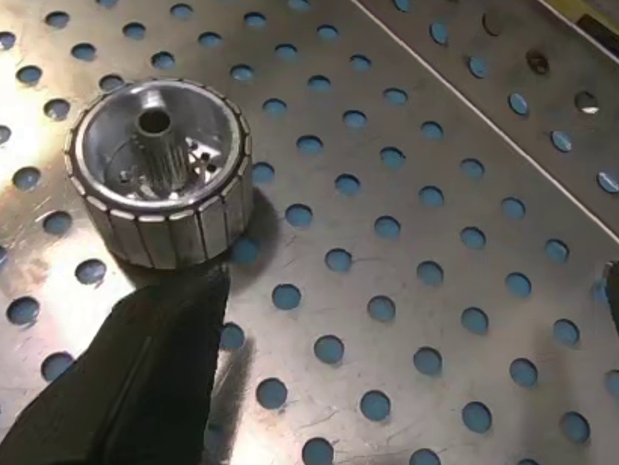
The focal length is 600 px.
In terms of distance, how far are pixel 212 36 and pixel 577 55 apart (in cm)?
10.8

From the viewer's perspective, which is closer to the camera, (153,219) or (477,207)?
(153,219)

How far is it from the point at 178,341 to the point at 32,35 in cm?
13.5

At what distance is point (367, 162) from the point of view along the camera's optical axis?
160 mm

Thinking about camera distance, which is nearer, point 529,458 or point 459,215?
point 529,458

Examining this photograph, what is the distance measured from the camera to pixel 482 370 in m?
0.134

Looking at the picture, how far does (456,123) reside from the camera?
0.553 feet

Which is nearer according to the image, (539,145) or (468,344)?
(468,344)

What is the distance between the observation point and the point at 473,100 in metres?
0.179

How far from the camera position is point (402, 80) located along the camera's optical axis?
0.176 meters

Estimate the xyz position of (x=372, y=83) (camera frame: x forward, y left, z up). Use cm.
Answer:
(17.4, -1.9, 4.4)

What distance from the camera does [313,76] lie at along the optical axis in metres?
0.175

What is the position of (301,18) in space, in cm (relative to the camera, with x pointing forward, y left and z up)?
(18.6, 0.2, 6.7)

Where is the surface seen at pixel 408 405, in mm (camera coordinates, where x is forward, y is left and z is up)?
(129, -22, -38)

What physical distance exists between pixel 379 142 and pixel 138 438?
0.115m

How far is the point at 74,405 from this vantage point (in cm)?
6.5

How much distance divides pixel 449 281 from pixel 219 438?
6.5cm

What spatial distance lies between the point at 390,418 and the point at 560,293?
0.180ft

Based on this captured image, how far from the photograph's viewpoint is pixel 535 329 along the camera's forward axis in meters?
0.140

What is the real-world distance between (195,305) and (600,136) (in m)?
0.130

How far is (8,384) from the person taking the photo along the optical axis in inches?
4.99
